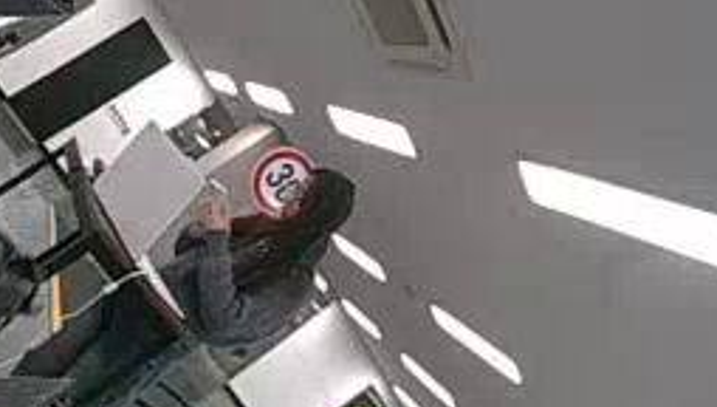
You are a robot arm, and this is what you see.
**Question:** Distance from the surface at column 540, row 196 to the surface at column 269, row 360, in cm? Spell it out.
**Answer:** Seven hundred twelve centimetres.

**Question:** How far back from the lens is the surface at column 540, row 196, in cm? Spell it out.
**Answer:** Three hundred thirty-seven centimetres.

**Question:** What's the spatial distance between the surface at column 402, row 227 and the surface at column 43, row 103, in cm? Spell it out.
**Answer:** Five hundred fifty-four centimetres.

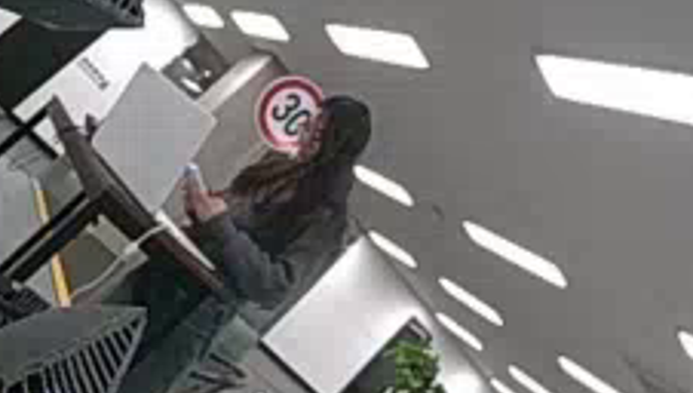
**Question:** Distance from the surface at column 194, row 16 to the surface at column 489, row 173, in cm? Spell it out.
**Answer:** Five hundred centimetres.

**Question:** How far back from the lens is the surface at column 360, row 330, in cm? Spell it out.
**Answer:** Eight hundred ninety centimetres.

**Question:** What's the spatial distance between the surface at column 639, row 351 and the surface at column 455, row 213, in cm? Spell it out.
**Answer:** Two hundred six centimetres.

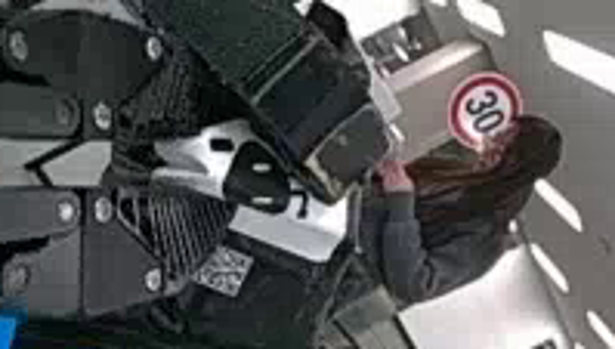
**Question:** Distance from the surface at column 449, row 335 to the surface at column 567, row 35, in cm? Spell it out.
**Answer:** Five hundred fifty-nine centimetres.

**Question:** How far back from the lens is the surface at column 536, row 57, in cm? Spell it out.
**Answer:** Five hundred fifty centimetres.

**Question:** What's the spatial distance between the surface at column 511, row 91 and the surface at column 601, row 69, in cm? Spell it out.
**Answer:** Eighty-three centimetres.

